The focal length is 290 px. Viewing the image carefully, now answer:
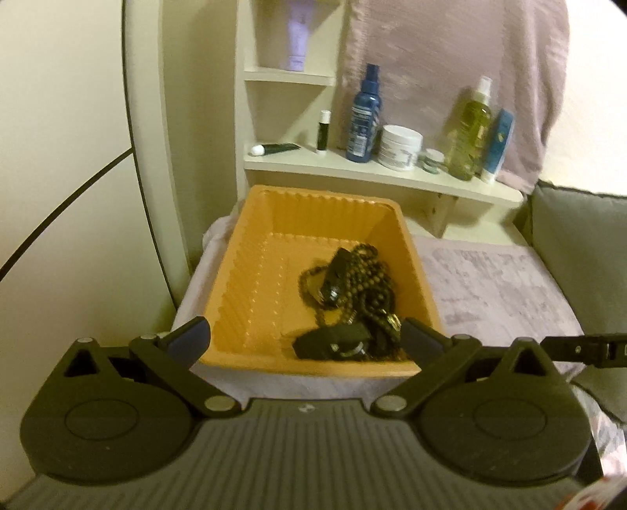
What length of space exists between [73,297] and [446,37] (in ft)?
2.202

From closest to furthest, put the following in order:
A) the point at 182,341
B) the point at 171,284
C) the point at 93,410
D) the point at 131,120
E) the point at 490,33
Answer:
1. the point at 93,410
2. the point at 182,341
3. the point at 490,33
4. the point at 131,120
5. the point at 171,284

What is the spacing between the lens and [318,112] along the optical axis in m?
0.439

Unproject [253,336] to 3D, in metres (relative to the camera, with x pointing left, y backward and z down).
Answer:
(0.056, -0.291, 0.090)

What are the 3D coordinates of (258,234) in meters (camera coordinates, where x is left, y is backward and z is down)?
(0.064, -0.379, -0.019)

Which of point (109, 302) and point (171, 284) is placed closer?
point (109, 302)

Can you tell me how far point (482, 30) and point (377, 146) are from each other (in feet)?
0.935

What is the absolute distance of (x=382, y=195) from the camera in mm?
530

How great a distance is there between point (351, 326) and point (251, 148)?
0.313 meters

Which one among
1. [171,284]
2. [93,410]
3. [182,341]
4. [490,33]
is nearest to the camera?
[93,410]

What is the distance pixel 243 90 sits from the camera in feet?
1.113

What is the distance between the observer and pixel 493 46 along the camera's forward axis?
0.314 metres

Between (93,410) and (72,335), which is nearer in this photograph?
(93,410)

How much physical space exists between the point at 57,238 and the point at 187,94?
1.032 feet

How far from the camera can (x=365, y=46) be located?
354mm

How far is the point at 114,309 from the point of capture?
417mm

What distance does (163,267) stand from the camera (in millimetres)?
622

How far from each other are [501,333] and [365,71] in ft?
1.389

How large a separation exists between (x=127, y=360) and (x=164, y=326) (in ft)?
2.150

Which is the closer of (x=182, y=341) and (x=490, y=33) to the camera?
(x=182, y=341)

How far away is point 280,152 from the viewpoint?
435 mm

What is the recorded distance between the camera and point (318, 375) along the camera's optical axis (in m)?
0.206

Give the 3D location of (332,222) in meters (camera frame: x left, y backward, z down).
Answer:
(-0.036, -0.418, -0.039)
